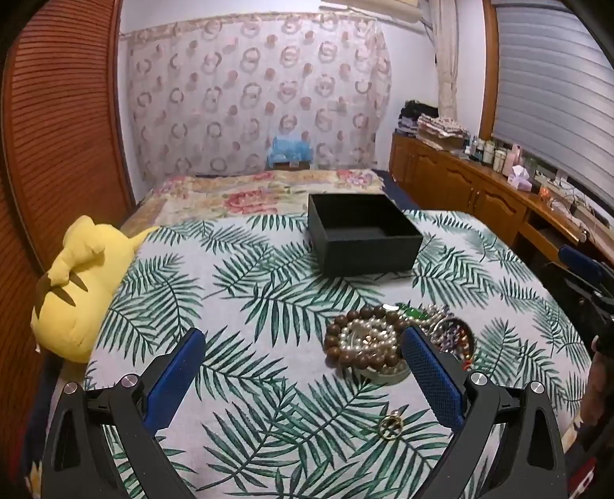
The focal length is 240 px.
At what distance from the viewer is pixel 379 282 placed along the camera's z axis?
29.5cm

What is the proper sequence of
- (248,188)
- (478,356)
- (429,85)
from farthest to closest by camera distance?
(429,85) → (248,188) → (478,356)

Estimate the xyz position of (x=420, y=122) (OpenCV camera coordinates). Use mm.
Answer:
(906, -1022, 1606)

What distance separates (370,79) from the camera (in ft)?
5.669

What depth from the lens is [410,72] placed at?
5.555 ft

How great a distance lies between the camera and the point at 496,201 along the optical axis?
42.19 inches

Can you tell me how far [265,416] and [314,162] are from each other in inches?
85.60

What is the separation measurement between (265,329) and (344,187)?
3.938 feet

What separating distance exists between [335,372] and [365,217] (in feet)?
0.863

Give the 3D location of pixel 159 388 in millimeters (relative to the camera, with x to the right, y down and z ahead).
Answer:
(-50, 46, 62)

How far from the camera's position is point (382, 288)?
0.287 meters

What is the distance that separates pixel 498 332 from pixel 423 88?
8.026 feet

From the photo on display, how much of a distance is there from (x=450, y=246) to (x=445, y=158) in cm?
147.4

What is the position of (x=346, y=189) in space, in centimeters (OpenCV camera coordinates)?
(21.7, -33.0, 131.1)

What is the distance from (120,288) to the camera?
25.8 cm

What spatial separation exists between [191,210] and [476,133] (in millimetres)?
2132

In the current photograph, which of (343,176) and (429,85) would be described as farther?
(429,85)

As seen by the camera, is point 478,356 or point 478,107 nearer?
point 478,356

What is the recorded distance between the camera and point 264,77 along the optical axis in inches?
64.11

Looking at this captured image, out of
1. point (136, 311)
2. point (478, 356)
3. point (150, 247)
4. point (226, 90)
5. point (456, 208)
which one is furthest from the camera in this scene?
point (226, 90)

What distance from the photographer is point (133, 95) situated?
4.572 ft

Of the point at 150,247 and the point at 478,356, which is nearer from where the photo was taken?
the point at 478,356

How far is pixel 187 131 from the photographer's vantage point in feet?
5.701
